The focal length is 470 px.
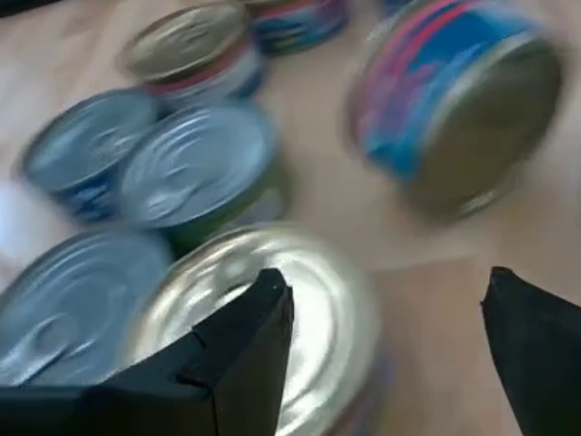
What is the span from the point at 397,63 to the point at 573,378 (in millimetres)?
125

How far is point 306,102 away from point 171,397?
26.0 centimetres

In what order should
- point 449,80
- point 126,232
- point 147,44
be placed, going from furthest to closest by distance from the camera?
point 147,44 → point 126,232 → point 449,80

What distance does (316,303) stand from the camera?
0.15 meters

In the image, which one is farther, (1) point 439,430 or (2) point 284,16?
(2) point 284,16

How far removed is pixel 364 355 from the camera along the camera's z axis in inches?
5.31

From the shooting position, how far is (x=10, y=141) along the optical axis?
1.261 feet

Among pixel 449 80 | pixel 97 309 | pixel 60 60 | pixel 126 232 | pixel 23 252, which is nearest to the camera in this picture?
pixel 449 80

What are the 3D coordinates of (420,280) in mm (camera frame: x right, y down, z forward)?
(54, 26, 189)

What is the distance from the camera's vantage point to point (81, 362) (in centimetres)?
18.2

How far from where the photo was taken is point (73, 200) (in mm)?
265

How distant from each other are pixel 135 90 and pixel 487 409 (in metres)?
0.26

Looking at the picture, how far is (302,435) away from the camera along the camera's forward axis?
12.6 centimetres

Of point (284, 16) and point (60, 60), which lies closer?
point (284, 16)

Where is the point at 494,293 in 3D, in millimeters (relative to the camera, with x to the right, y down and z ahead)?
(42, 16, 93)

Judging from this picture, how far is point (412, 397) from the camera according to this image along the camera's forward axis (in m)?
0.16

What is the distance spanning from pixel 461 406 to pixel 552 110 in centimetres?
12.0

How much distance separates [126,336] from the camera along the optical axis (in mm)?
182

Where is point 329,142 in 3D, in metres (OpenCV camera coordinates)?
(0.023, -0.042, 0.263)

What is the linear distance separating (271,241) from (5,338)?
117 millimetres

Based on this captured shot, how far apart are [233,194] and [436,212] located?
9.2 cm

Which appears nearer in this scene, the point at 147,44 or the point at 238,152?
the point at 238,152

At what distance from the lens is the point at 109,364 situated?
0.18 metres
